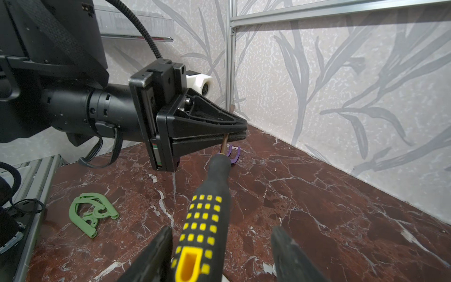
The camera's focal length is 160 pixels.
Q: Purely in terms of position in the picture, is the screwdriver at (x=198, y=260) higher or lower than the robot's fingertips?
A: lower
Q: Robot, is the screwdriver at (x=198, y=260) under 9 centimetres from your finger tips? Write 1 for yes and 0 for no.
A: 1
